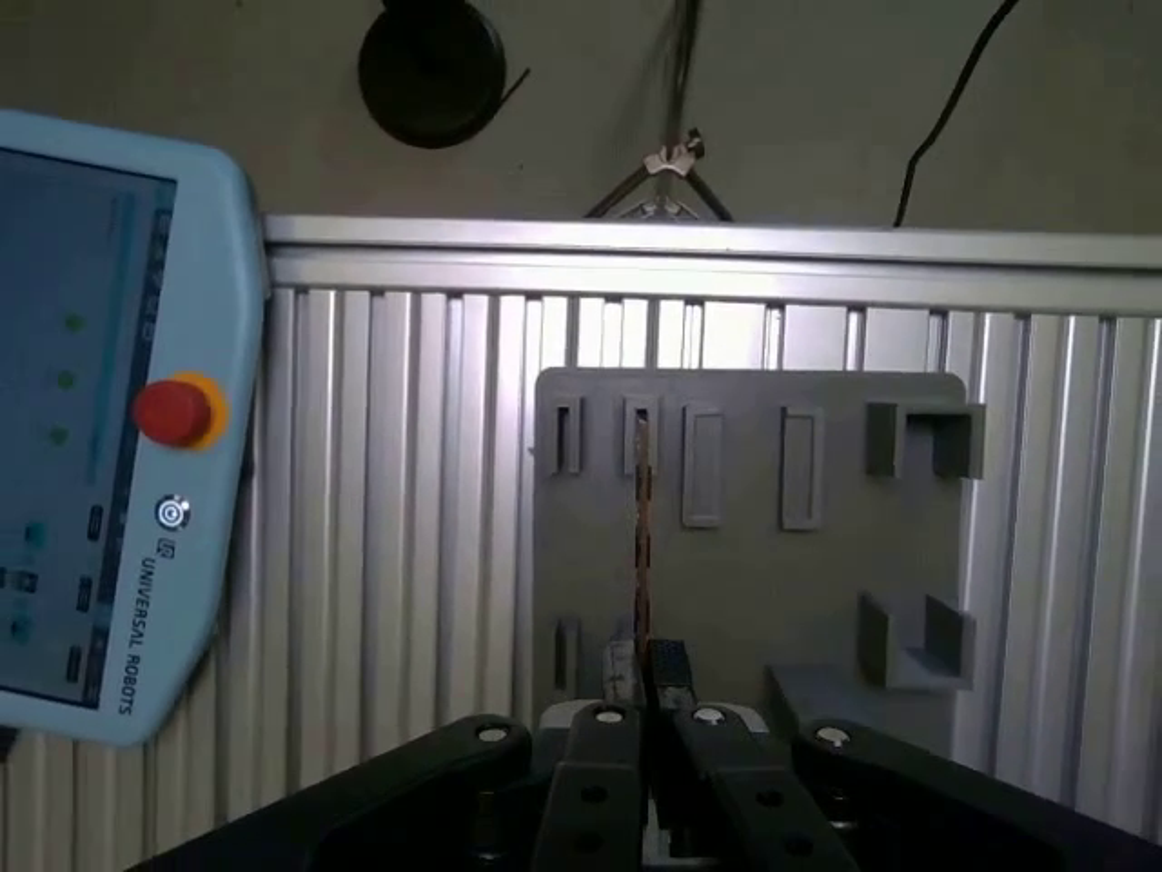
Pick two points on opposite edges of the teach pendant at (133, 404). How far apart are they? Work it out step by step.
True size: about 29.2 cm
Opposite edges: (133, 133), (133, 742)
Size in pixels = 742 - 133 = 609 px
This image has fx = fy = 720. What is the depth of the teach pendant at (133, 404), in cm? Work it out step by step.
Depth = focal length * true size / size in pixels = 720 * 29.2 / 609 = 34.5 cm
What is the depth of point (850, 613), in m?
0.35
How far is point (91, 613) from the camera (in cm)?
35.0
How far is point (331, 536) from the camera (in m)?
0.37
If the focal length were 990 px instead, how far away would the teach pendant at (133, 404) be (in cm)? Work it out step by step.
Depth = focal length * true size / size in pixels = 990 * 29.2 / 609 = 47.5 cm
